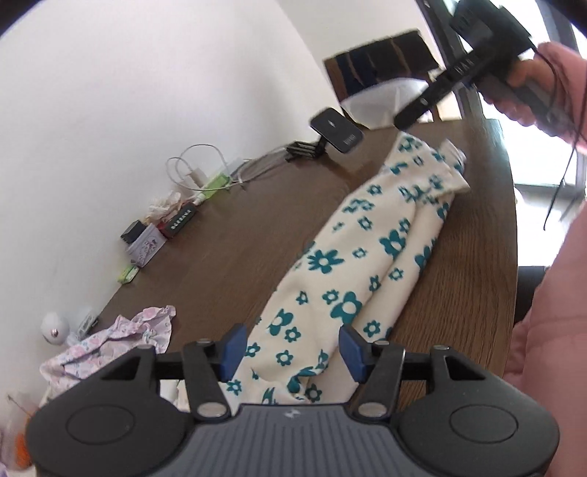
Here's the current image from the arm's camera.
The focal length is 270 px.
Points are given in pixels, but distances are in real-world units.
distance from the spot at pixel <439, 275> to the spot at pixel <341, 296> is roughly 3.3 in
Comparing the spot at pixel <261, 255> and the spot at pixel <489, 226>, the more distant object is the spot at pixel <261, 255>.
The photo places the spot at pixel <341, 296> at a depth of 8.3 in.
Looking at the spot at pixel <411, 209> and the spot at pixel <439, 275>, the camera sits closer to the spot at pixel <439, 275>.
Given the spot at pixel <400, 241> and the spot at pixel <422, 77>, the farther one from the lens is the spot at pixel <422, 77>.
